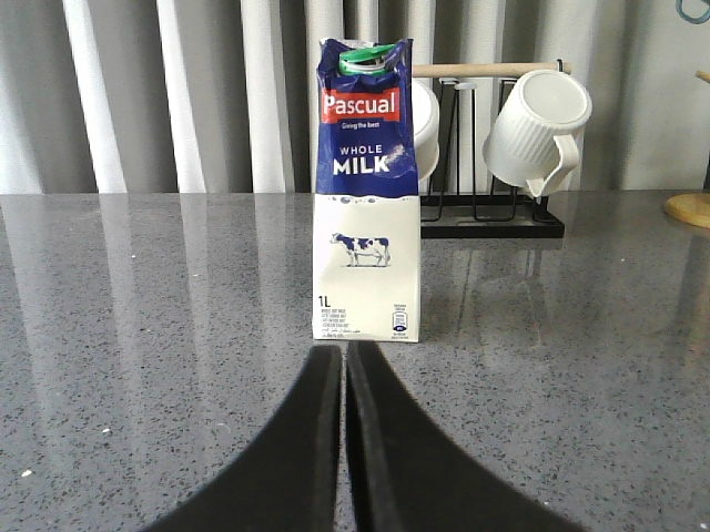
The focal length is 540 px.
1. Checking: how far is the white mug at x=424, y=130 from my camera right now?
The depth is 507 millimeters.
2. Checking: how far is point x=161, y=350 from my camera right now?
The depth is 384 millimeters.
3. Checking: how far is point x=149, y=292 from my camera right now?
The depth is 476 millimeters.
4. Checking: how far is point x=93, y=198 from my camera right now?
The depth is 757 millimeters.
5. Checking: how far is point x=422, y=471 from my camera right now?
The depth is 68 millimeters.
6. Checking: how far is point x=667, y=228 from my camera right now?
The depth is 605 millimeters.
